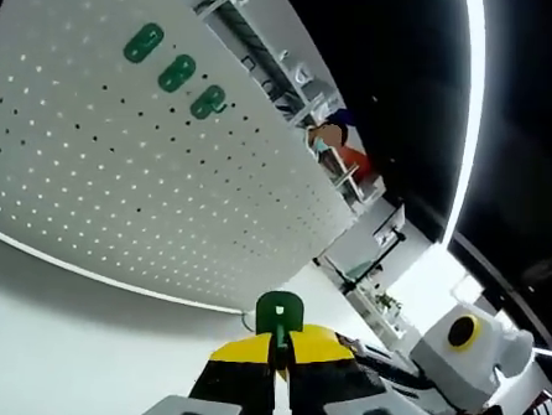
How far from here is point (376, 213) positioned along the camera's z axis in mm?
5298

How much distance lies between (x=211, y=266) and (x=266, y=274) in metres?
0.151

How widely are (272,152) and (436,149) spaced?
346.2cm

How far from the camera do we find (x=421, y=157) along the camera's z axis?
11.255 feet

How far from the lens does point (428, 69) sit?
80.49 inches

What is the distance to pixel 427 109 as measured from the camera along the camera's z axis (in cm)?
254.3

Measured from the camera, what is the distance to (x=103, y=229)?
29.8cm

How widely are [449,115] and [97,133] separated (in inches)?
122.87

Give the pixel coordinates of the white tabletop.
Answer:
(27, 340)

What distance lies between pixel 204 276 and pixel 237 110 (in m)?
0.308

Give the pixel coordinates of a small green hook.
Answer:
(277, 311)

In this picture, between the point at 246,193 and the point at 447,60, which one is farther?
the point at 447,60

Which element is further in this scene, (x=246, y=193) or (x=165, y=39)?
(x=246, y=193)

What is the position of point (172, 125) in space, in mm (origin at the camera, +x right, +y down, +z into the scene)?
(-117, -93, 271)

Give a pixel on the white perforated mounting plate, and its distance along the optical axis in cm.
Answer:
[126,191], 28.7 cm

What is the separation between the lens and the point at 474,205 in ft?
10.310

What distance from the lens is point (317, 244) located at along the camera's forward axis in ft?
1.939

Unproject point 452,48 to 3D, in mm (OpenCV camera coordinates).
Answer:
(1553, -1406, 1604)

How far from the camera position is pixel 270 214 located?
0.448m

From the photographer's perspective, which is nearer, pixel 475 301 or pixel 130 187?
pixel 130 187
